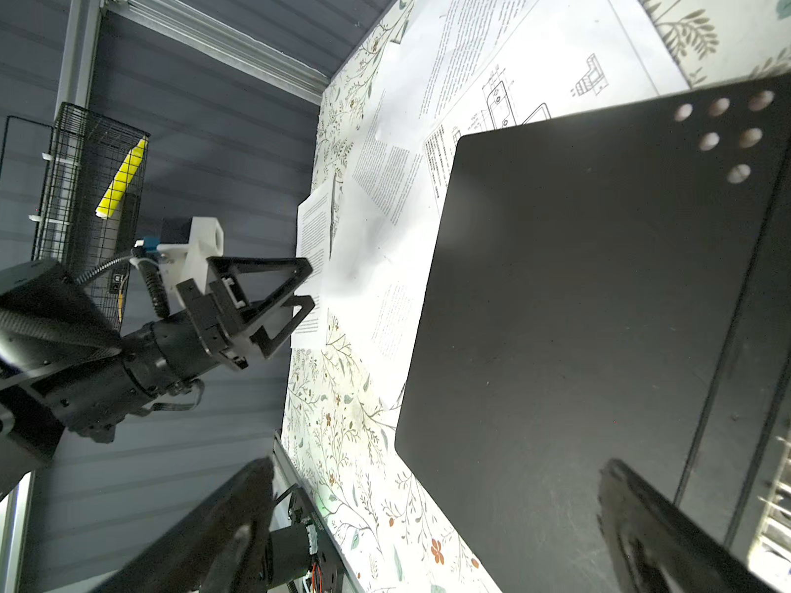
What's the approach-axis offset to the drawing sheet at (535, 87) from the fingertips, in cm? approximately 22.7cm
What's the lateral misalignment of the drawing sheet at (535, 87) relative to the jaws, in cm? right by 7.7cm
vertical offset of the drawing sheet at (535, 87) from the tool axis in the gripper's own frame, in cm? up by 10.2cm
